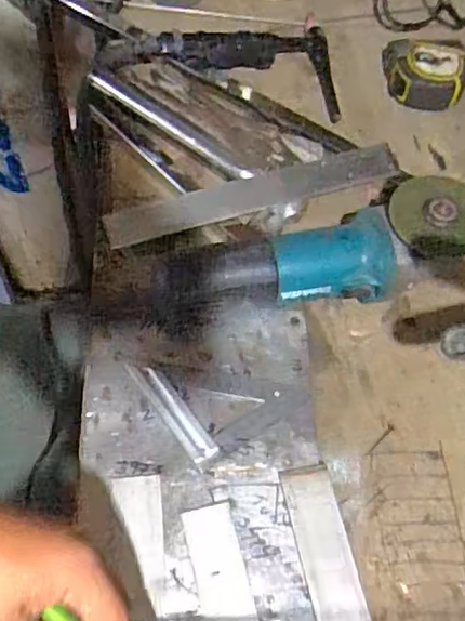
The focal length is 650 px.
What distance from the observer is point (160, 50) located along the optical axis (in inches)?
28.41

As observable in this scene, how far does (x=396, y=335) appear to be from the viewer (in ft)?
1.945

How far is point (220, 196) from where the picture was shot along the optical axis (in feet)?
2.069

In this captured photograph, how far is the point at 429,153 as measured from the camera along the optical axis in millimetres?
712

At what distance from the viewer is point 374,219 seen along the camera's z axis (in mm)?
565

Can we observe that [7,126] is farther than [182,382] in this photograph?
Yes

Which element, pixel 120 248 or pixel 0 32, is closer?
pixel 120 248

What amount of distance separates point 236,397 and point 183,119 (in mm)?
311

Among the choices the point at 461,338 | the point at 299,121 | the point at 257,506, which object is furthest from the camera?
the point at 299,121

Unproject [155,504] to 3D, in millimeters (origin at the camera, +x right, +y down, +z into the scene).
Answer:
(-60, 152, 495)

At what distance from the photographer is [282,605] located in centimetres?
46.4

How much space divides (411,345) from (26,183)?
0.843m

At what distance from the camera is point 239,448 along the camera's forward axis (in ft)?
1.709

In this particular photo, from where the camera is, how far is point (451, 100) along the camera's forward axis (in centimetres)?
74.2

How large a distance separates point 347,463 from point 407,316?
16.0 cm

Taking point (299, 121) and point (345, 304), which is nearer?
point (345, 304)

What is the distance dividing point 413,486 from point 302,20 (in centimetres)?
57.7

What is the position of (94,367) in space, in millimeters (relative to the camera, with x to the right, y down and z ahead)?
(-121, 50, 565)

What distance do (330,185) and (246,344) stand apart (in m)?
0.184

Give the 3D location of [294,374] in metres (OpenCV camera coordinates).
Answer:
(0.054, 0.057, 0.565)

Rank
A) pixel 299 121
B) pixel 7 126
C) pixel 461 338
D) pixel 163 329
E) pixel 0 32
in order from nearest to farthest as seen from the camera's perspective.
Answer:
pixel 461 338 < pixel 163 329 < pixel 299 121 < pixel 0 32 < pixel 7 126

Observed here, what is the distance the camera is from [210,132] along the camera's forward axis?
68.5 cm

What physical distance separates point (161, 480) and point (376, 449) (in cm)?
18.0
